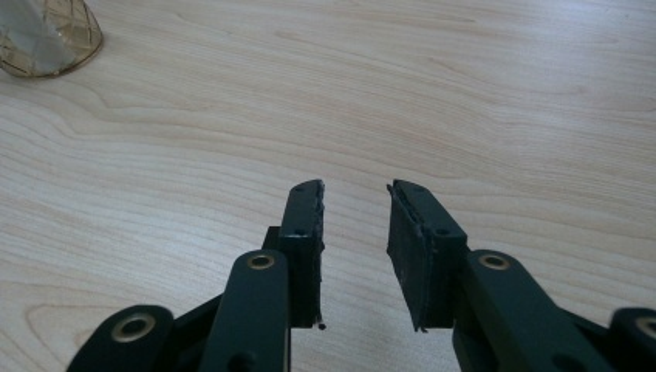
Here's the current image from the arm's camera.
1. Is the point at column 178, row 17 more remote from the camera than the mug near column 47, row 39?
yes
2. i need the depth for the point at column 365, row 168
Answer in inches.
Estimated at 7 inches.
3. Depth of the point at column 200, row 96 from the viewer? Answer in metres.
About 0.22 metres from the camera.
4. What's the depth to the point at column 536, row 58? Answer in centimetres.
That's 23 centimetres.
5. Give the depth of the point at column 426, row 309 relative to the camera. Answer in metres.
Roughly 0.08 metres.
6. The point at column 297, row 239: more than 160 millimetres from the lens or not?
no
